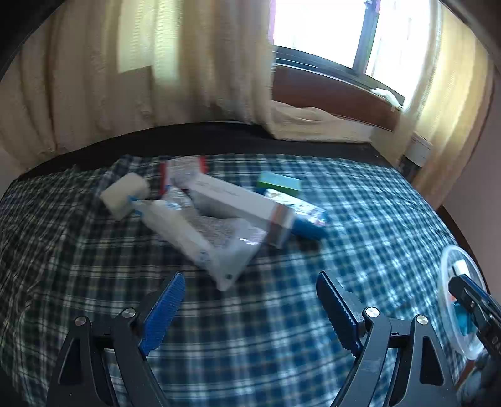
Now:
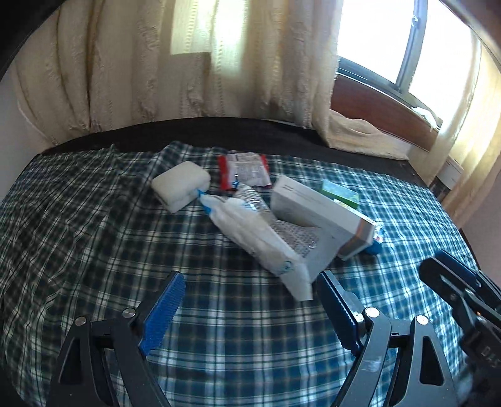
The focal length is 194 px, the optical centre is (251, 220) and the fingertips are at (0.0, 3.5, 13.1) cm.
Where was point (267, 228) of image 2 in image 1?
[185, 224]
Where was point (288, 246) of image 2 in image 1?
[204, 238]
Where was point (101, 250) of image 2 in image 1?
[64, 259]
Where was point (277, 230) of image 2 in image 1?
[195, 225]
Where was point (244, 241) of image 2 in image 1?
[168, 238]
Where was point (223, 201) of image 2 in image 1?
[149, 204]
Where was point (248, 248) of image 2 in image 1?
[173, 244]
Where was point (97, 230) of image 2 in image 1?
[59, 242]
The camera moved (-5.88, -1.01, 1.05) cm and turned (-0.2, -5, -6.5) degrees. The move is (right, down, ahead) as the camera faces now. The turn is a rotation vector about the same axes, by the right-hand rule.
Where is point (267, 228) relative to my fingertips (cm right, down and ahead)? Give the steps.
In image 1: (185, 224)
Lens distortion: small
Corrected for the turn = (185, 224) rotated by (0.2, 5, 6.5) degrees = (203, 217)
Parallax in x = 203 - 267 = -64 px
Pixels from centre = 203 - 251 = -48 px
Depth = (focal length * move right - pixels from centre * move ahead) / parallax = (194 * (-5.88) - (-48) * 1.05) / (-64) = (-1140.72 - (-50.4)) / (-64) = -1090.32 / (-64) = 17.0 cm
Right of the camera = (x - centre x) * depth / focal length = (267 - 251) * 17.0 / 194 = 1.4 cm
Down from the camera = (y - centre y) * depth / focal length = (228 - 220) * 17.0 / 194 = 0.7 cm
Offset = (right, down, depth) - fingertips = (1.4, 0.7, 17.0) - (0.0, 3.5, 13.1) = (1.4, -2.8, 3.9) cm
Between the fingers? no
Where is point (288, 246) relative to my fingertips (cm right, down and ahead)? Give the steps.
In image 1: (204, 238)
Lens distortion: small
Corrected for the turn = (204, 238) rotated by (0.2, 5, 6.5) degrees = (220, 233)
Parallax in x = 220 - 288 = -68 px
Pixels from centre = 220 - 251 = -31 px
Depth = (focal length * move right - pixels from centre * move ahead) / parallax = (194 * (-5.88) - (-31) * 1.05) / (-68) = (-1140.72 - (-32.55)) / (-68) = -1108.17 / (-68) = 16.3 cm
Right of the camera = (x - centre x) * depth / focal length = (288 - 251) * 16.3 / 194 = 3.1 cm
Down from the camera = (y - centre y) * depth / focal length = (246 - 220) * 16.3 / 194 = 2.2 cm
Offset = (right, down, depth) - fingertips = (3.1, 2.2, 16.3) - (0.0, 3.5, 13.1) = (3.1, -1.3, 3.2) cm
Between the fingers? no
